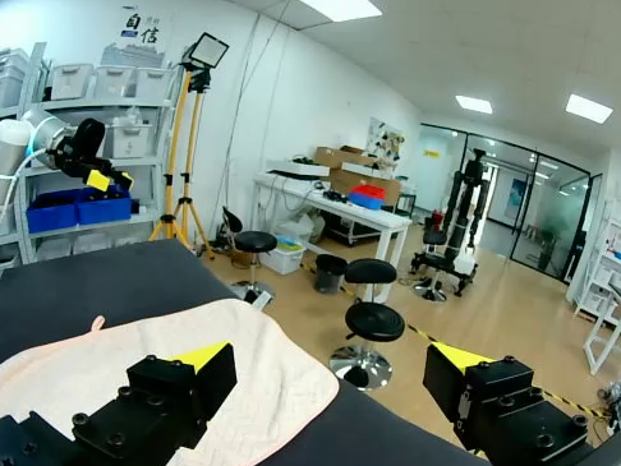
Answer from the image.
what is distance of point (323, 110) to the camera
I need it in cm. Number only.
313.2
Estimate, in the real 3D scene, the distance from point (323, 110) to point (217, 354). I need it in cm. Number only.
343.8
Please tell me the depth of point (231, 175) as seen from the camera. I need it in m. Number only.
2.600
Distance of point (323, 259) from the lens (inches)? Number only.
86.4
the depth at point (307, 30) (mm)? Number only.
2447
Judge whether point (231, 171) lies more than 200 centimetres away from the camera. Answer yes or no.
yes
